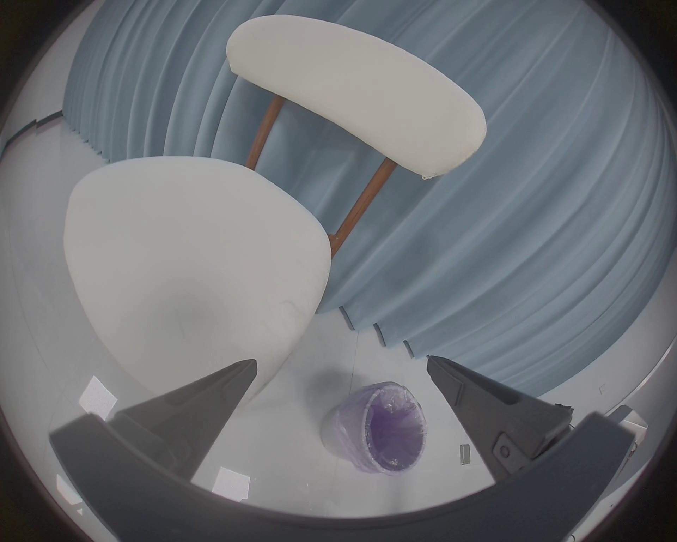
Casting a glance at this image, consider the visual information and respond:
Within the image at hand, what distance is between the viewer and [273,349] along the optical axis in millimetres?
154

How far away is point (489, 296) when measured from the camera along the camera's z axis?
24.27 inches

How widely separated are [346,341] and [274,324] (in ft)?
2.098

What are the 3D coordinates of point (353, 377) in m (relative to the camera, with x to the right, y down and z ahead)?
(0.056, 0.409, 0.651)

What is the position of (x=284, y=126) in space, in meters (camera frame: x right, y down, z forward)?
(-0.128, -0.341, 0.348)

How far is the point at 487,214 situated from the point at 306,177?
1.692ft

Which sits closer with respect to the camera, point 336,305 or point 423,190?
point 423,190

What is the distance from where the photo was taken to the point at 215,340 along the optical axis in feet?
0.416

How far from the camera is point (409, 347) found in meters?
0.920

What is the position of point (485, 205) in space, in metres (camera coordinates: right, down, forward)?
(0.389, -0.176, 0.389)

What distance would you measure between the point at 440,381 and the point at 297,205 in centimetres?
35.9

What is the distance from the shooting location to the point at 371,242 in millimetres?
530

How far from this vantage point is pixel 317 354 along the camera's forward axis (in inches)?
25.16

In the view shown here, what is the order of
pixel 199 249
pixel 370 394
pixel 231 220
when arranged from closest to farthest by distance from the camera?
1. pixel 199 249
2. pixel 231 220
3. pixel 370 394

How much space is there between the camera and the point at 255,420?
1.290 feet

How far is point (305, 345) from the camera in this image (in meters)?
0.640

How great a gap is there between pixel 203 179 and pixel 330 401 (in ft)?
2.275

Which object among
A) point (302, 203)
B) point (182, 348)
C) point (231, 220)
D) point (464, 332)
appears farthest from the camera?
point (464, 332)

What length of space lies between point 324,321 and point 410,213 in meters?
0.539

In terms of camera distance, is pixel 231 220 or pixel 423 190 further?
pixel 423 190

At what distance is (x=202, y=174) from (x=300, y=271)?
24.7 cm

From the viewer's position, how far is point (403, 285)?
592 millimetres

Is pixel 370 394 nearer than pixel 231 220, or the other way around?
pixel 231 220
